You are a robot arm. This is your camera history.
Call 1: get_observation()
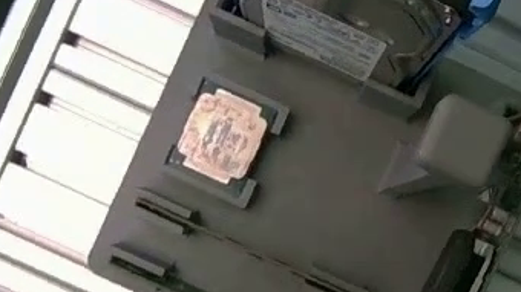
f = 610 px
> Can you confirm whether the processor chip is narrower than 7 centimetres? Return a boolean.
True
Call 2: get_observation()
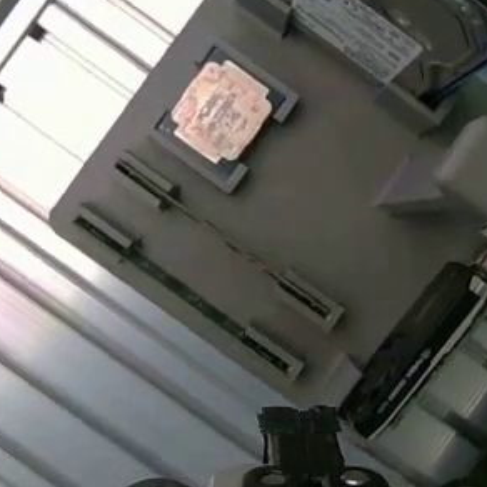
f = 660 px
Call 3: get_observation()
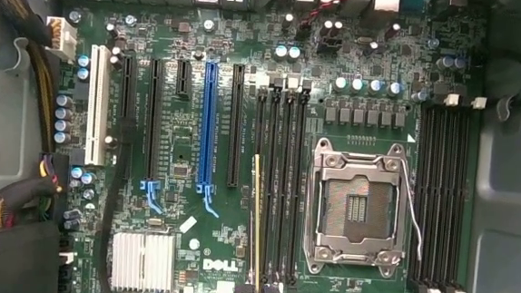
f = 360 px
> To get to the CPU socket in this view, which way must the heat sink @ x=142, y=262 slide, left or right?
Right
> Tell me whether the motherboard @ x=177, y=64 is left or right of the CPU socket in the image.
Left
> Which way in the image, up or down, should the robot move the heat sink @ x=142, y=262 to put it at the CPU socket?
Up
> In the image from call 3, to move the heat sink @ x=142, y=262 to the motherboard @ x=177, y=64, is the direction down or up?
Up
